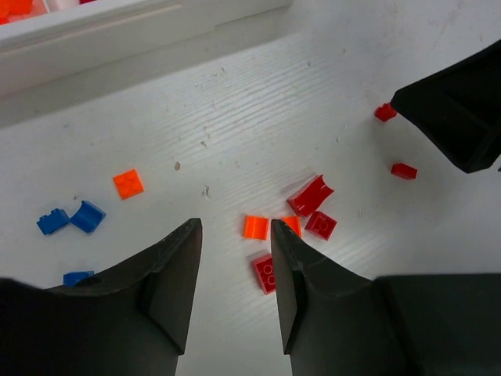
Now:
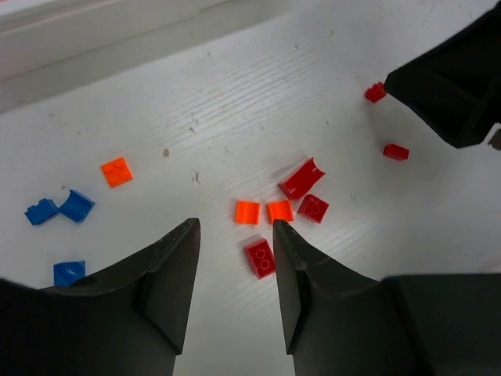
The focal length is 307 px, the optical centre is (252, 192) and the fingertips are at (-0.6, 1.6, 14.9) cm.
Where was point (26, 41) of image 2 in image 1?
[47, 55]
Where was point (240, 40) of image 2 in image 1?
[254, 56]
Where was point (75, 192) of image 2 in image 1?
[87, 203]
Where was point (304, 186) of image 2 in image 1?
[313, 203]
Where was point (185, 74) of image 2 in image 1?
[198, 88]
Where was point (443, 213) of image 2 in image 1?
[447, 233]
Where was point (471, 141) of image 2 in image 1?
[481, 166]
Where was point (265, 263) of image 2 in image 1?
[272, 279]
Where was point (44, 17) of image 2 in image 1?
[67, 34]
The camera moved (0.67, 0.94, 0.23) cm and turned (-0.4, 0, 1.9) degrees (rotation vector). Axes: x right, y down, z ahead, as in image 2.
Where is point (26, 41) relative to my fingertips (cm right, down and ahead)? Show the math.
Same point in image 1: (47, 55)
Lens distortion: small
Corrected for the turn = (47, 55) rotated by (0.4, 0, -1.9) degrees = (42, 59)
Parallax in y = 59 - 41 = 18 px
Pixels from centre = 59 - 192 = -133 px
Depth = (focal length × move down - pixels from centre × move ahead) / parallax = (307 × 0.94 - (-133) × 0.23) / 18 = (288.58 - (-30.59)) / 18 = 319.17 / 18 = 17.7 cm
Right of the camera ≈ -13.2 cm
Down from the camera ≈ -8.8 cm
Offset = (right, down, depth) - fingertips = (-13.2, -8.8, 17.7) - (-0.6, 1.6, 14.9) = (-12.6, -10.4, 2.8) cm
If I closed now, would that point be between the fingertips? no
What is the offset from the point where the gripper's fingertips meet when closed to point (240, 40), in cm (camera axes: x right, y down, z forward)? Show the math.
Same point in image 1: (254, 56)
Lens distortion: small, but the point shifts too little to triangulate reliably
Depth ≈ 22.8 cm
Right of the camera = (x - centre x) × depth / focal length = (240 - 252) × 22.8 / 307 = -0.9 cm
Down from the camera = (y - centre y) × depth / focal length = (40 - 192) × 22.8 / 307 = -11.3 cm
Offset = (right, down, depth) - fingertips = (-0.9, -11.3, 22.8) - (-0.6, 1.6, 14.9) = (-0.3, -12.9, 7.9) cm
If I closed now, would that point be between the fingertips? no
